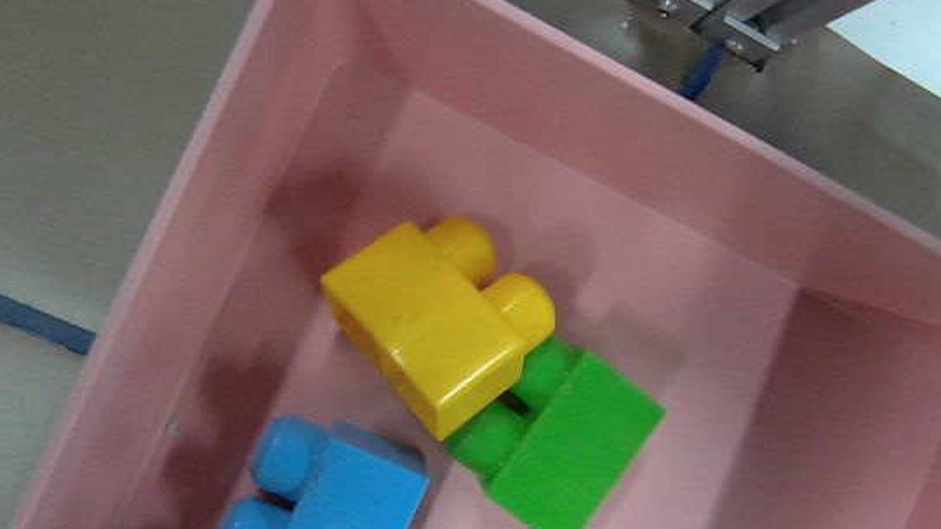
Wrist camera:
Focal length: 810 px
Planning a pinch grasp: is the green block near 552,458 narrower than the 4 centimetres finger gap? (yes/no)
No.

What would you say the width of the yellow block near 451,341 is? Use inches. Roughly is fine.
3 inches.

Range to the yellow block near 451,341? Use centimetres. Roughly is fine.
27 centimetres.

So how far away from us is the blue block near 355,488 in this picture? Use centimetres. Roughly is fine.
28 centimetres.

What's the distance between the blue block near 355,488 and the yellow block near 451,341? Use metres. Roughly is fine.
0.06 metres.

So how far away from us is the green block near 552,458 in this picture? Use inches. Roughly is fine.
12 inches.

